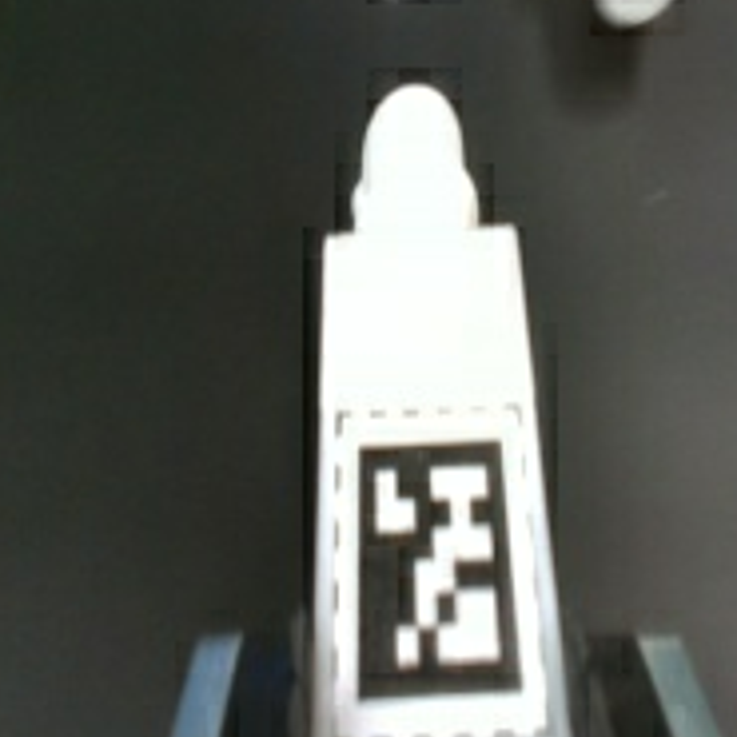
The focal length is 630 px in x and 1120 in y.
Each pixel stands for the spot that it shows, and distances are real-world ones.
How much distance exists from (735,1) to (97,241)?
171 millimetres

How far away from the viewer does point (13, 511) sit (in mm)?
131

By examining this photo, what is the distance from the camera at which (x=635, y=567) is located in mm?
120

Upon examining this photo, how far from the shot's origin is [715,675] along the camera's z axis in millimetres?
113

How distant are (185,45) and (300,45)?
3.1 centimetres

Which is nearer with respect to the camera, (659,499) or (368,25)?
(659,499)

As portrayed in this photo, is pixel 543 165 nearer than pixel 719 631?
No

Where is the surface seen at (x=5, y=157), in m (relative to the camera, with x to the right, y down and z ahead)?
(-0.091, -0.030, 0.163)

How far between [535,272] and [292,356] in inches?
2.22

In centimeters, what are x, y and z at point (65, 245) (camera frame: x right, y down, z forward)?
(-7.1, -1.6, 15.3)

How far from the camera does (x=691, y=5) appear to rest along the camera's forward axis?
17.0 centimetres

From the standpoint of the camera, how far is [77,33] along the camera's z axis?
17.7 cm

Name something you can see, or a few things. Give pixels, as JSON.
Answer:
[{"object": "white oblong leg", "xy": [440, 428]}]

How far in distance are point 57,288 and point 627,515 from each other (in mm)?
128

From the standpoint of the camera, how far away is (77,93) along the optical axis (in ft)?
0.555

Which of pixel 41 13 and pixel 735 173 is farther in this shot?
pixel 41 13

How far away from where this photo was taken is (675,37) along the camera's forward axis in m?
0.166

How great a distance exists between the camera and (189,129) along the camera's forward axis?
163mm
